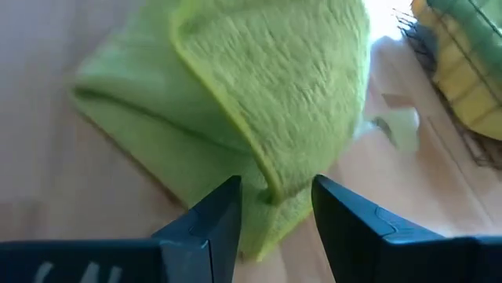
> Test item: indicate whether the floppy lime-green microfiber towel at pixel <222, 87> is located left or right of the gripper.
left
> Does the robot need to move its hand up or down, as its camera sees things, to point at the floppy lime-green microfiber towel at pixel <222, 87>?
Should be up.
